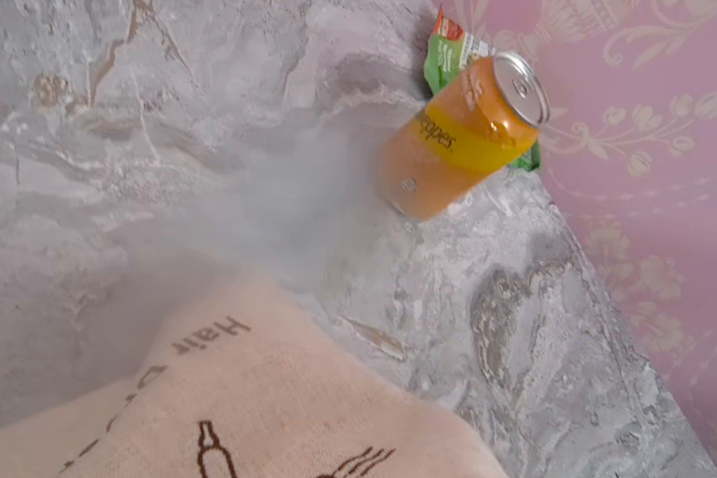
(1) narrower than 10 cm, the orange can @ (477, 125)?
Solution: Yes.
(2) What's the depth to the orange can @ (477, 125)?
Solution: Roughly 35.2 cm.
